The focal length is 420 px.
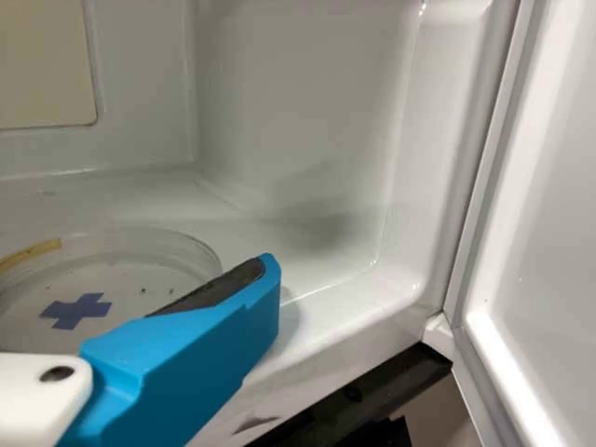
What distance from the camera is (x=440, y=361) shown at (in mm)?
229

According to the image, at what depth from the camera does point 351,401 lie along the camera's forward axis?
0.20 metres

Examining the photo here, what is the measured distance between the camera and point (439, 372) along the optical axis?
22.4 cm

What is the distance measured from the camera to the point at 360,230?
0.795 feet

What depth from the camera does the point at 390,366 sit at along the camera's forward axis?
218 mm

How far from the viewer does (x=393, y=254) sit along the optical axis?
224 mm

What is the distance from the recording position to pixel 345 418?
7.73 inches

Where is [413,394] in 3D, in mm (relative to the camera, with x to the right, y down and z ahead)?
(59, 87, 214)

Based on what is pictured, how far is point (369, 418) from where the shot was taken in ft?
0.66

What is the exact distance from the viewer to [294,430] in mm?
188
